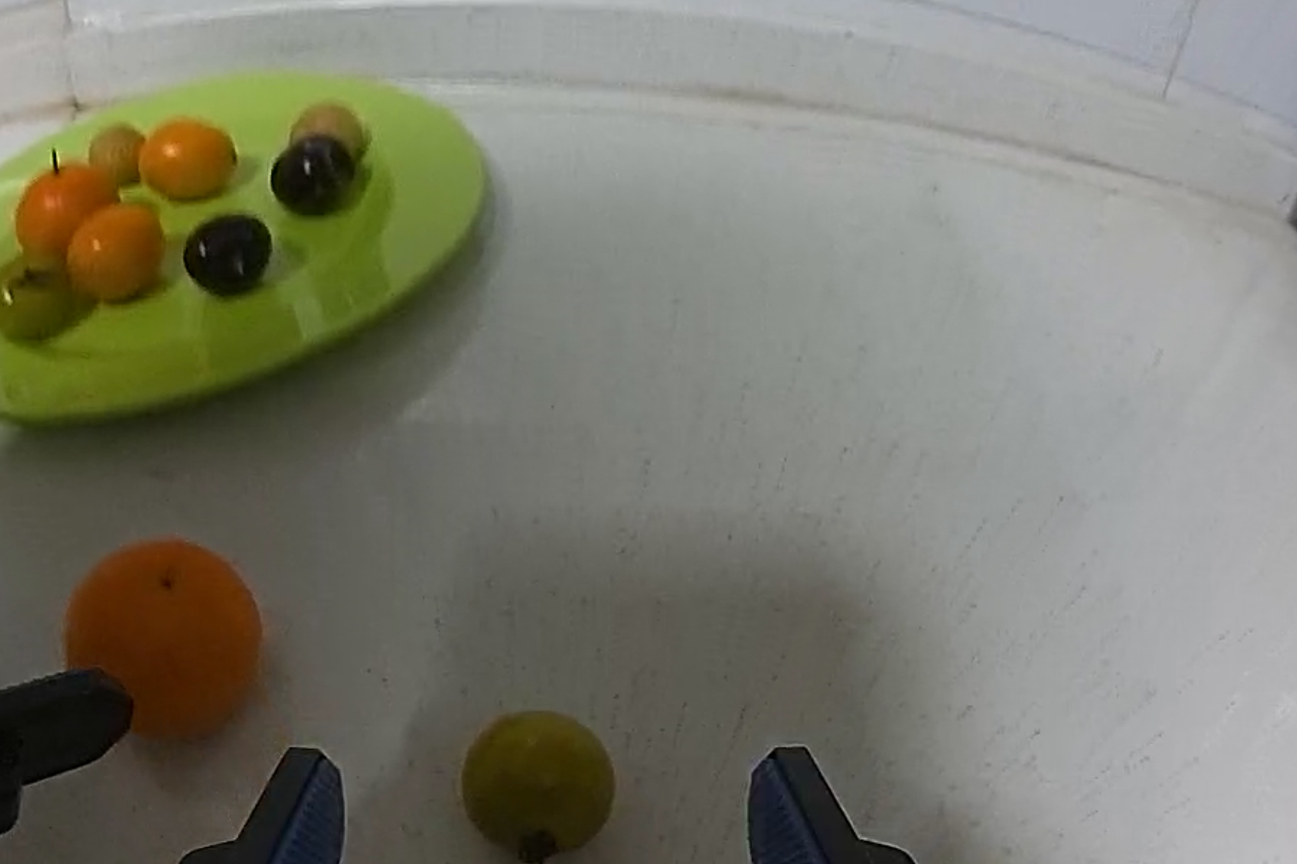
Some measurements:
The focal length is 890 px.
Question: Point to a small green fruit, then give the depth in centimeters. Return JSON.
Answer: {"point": [540, 778], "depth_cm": 15.2}

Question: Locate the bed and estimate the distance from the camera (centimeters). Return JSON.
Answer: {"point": null, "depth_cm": null}

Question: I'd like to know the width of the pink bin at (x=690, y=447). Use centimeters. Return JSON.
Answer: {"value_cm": null}

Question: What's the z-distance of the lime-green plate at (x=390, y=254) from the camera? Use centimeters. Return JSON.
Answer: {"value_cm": 26.2}

